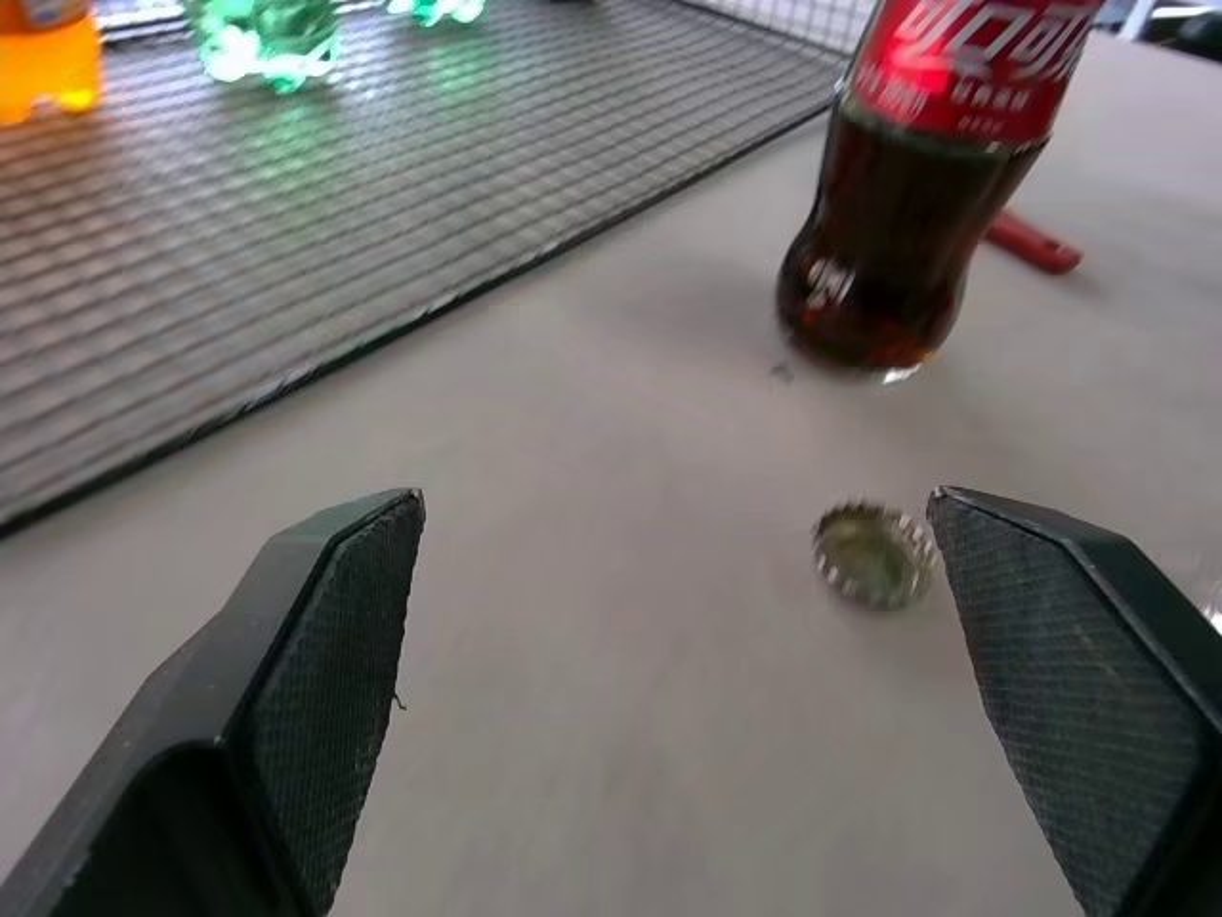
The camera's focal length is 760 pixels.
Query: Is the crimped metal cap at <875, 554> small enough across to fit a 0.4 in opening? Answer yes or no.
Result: No.
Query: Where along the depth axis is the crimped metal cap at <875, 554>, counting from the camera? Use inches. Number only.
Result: 6.8
